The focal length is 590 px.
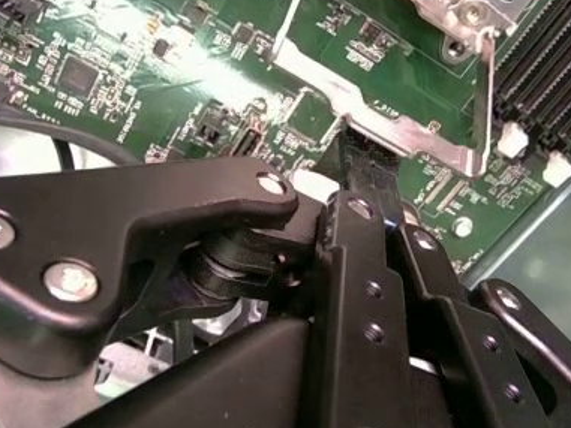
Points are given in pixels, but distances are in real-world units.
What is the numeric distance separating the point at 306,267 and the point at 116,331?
1.54 inches

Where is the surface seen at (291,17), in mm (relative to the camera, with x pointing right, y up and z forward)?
(2, 61, 183)

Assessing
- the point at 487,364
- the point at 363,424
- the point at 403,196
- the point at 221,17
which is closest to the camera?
the point at 363,424

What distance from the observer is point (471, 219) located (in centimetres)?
22.4

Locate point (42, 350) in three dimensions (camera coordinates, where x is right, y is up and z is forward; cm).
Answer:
(-2.7, -1.5, 6.8)

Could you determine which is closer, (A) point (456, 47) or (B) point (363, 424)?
(B) point (363, 424)

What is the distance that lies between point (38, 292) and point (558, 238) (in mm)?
184

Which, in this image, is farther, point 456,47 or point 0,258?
point 456,47

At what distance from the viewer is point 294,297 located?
115mm

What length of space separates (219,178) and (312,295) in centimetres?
2.7

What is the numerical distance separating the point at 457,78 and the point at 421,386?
0.13 meters

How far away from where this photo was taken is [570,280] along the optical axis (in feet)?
0.62

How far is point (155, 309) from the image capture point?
0.10 m

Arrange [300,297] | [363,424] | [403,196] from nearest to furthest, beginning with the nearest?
[363,424]
[300,297]
[403,196]

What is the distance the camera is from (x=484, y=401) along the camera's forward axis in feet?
0.26

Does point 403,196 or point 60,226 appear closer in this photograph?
point 60,226

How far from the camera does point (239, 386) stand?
0.241 feet

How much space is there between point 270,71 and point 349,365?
138 mm

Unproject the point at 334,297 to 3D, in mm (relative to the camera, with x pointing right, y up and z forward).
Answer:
(8, -13, 90)

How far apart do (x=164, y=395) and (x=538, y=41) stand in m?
0.17

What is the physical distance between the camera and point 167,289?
0.352 feet

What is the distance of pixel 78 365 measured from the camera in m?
0.07

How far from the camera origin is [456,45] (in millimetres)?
190
